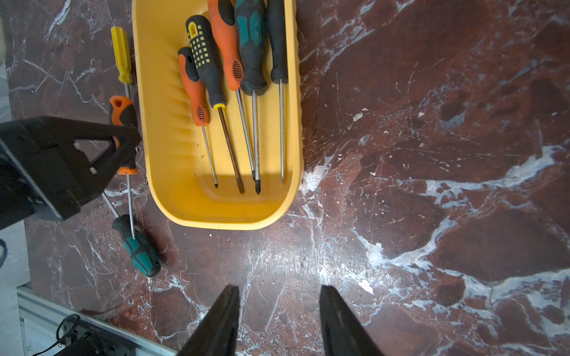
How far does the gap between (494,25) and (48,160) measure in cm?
34.7

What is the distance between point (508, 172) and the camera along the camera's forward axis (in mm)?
161

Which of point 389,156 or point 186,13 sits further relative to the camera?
point 186,13

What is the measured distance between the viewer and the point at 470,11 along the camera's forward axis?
6.38 inches

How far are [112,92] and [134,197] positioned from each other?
15.7cm

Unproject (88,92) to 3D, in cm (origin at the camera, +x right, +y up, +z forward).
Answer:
(-31.9, 13.6, 33.7)

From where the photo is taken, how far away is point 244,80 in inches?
7.99

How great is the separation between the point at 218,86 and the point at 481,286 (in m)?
0.311

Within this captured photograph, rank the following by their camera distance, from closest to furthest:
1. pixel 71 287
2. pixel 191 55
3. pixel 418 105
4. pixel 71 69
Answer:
pixel 418 105 → pixel 191 55 → pixel 71 69 → pixel 71 287

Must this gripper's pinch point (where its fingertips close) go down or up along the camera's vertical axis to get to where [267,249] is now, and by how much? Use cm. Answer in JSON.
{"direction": "down", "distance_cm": 2.9}

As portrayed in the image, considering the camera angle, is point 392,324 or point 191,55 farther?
point 191,55

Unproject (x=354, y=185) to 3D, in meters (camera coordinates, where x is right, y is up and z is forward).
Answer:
(0.077, -0.006, 0.203)

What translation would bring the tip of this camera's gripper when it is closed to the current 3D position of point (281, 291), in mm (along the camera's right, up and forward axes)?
(4, -75, 145)

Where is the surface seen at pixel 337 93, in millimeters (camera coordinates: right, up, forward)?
(60, 80, 202)

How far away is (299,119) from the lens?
0.511 feet

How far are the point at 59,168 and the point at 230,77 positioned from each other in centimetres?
15.8

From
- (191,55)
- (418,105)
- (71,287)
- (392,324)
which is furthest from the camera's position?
(71,287)

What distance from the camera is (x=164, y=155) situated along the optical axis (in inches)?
8.74

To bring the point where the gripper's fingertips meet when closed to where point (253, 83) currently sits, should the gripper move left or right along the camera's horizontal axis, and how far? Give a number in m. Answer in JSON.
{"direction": "left", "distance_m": 0.025}

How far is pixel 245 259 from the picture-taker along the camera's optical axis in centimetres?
25.5

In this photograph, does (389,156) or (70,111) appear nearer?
(389,156)

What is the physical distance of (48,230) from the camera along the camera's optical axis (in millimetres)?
418

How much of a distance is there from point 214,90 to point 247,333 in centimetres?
28.5

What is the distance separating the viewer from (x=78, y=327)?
1.264 feet

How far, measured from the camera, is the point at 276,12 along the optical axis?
188mm

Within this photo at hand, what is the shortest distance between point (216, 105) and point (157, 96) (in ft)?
0.205

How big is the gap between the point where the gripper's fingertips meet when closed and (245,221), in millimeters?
90
